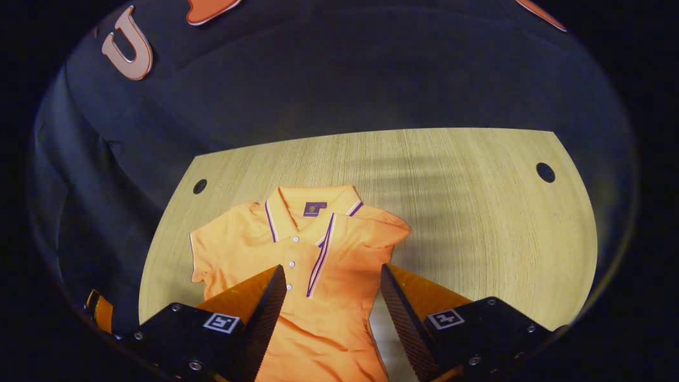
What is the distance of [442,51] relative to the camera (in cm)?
21.2

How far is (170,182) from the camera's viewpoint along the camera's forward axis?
1.762 feet

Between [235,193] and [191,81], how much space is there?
0.978 feet

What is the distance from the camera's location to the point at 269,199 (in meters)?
0.367

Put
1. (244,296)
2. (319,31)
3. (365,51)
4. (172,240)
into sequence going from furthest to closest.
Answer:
1. (172,240)
2. (365,51)
3. (319,31)
4. (244,296)

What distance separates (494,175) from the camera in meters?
0.294

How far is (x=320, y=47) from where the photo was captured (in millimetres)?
237

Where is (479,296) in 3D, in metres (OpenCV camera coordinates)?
(0.194, 0.164, 0.198)

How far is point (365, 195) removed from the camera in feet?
1.142

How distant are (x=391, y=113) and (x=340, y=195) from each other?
0.203 metres

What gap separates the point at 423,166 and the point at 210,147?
1.840 feet

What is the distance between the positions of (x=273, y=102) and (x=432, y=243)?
0.391m

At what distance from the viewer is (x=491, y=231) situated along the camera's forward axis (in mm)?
247

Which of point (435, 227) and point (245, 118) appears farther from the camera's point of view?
point (245, 118)

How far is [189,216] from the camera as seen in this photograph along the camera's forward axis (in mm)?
390

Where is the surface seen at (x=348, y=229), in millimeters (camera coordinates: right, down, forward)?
(14, 61, 288)

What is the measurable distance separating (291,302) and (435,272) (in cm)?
20.8

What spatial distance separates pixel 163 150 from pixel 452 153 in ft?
2.466

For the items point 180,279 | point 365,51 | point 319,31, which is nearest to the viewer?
point 319,31

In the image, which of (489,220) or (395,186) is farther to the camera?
(395,186)

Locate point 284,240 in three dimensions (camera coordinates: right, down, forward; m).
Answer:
(-0.089, 0.091, 0.319)

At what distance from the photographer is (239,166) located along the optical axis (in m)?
0.461

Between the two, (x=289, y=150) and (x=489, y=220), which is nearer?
(x=489, y=220)
